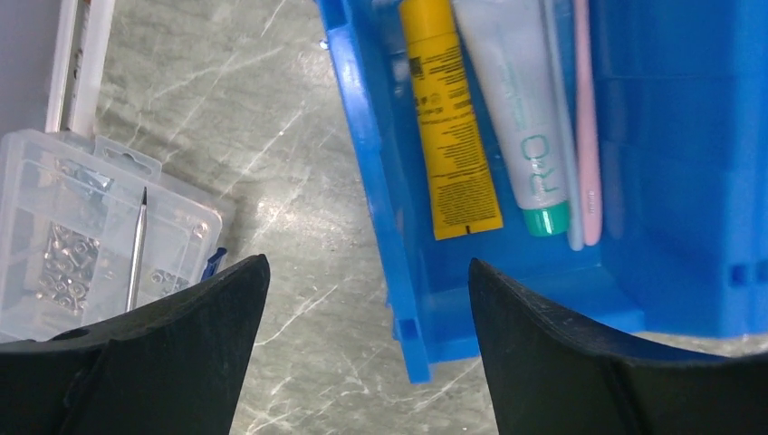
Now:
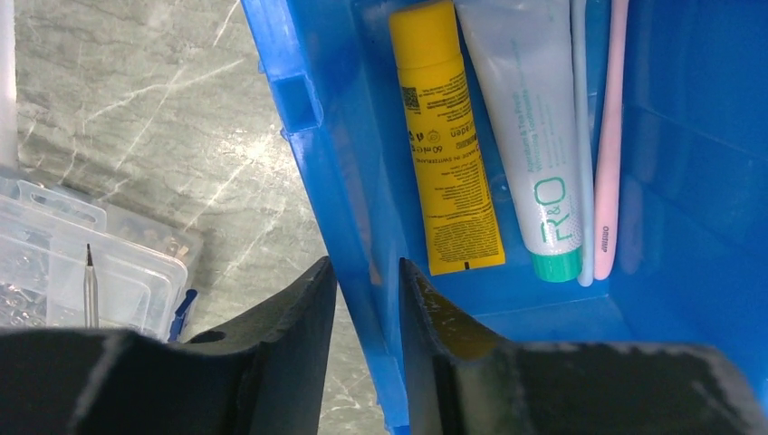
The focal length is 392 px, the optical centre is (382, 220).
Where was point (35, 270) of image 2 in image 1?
[95, 219]
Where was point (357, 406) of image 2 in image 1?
[366, 391]
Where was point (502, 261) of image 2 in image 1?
[499, 225]
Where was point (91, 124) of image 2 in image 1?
[155, 101]
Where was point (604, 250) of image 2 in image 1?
[591, 212]
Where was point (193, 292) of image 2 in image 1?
[223, 249]
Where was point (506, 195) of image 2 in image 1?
[500, 163]
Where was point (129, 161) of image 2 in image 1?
[182, 133]
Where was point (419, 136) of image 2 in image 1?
[423, 100]
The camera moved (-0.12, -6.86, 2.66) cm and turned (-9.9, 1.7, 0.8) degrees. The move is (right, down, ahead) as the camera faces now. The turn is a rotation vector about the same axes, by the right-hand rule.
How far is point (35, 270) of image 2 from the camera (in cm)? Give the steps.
In image 1: (95, 219)
Lens distortion: small
Without the rotation = (95, 219) rotated by (9.9, -1.7, -0.8) degrees = (72, 154)
Disparity in y = 154 − 270 = -116 px
Pixels from centre = 154 − 220 = -66 px
Depth = (focal length × move down − pixels from centre × move ahead) / disparity = (392 × (-6.86) − (-66) × 2.66) / (-116) = (-2689.12 − (-175.56)) / (-116) = -2513.56 / (-116) = 21.7 cm
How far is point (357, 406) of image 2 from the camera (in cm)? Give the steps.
In image 1: (366, 391)
Lens distortion: small
Without the rotation = (366, 391) rotated by (9.9, -1.7, -0.8) degrees = (357, 316)
Disparity in y = 316 − 406 = -90 px
Pixels from centre = 316 − 220 = 96 px
Depth = (focal length × move down − pixels from centre × move ahead) / disparity = (392 × (-6.86) − 96 × 2.66) / (-90) = (-2689.12 − 255.36) / (-90) = -2944.48 / (-90) = 32.7 cm
